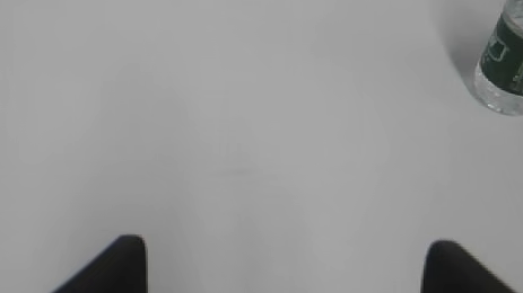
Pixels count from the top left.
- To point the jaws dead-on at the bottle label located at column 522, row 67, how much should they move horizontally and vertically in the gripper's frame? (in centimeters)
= right by 17.0 and down by 3.8
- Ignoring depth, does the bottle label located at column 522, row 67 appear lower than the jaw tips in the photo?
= no
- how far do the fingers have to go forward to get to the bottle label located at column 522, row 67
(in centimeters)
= 28.7
